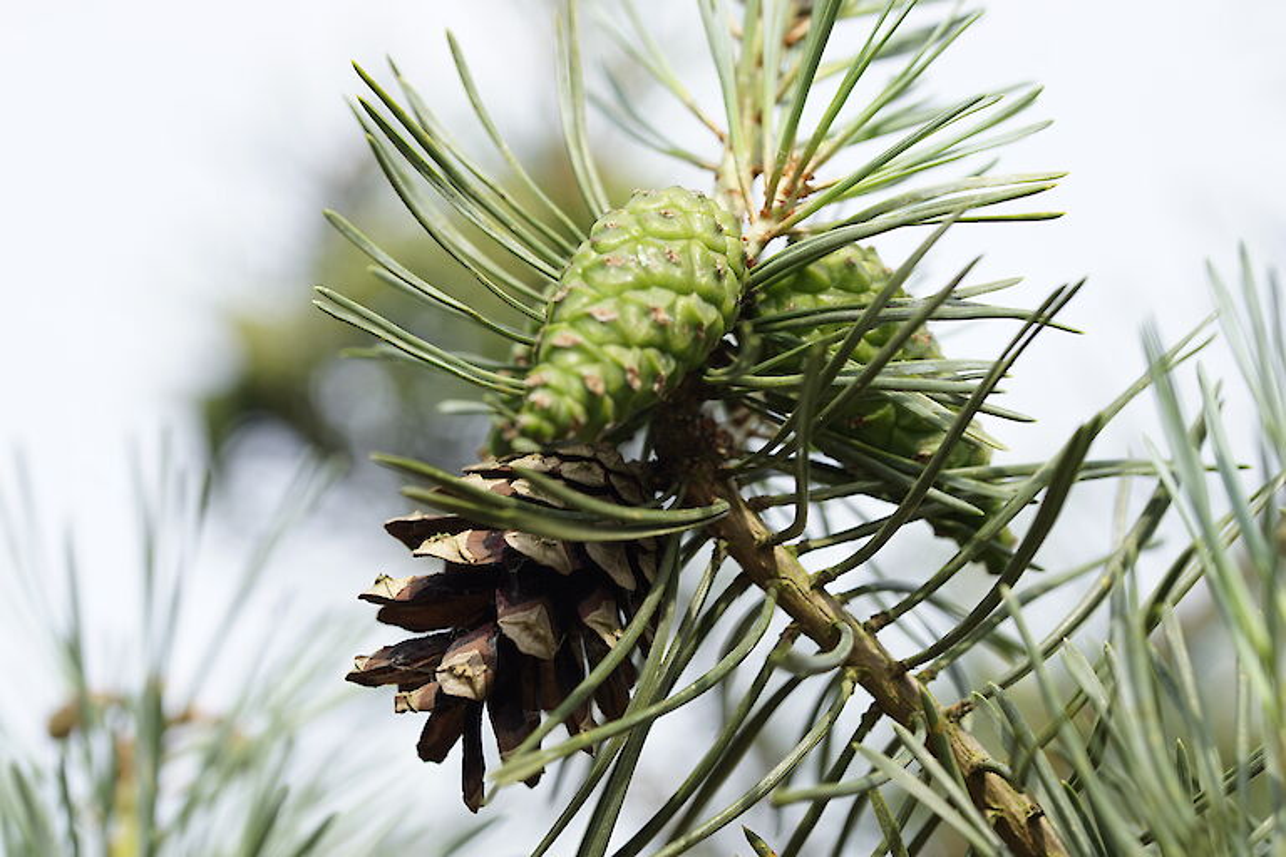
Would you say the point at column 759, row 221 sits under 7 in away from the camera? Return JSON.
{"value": false}
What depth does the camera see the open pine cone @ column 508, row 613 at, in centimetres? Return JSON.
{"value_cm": 22.3}
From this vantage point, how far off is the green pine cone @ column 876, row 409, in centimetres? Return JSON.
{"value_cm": 23.5}
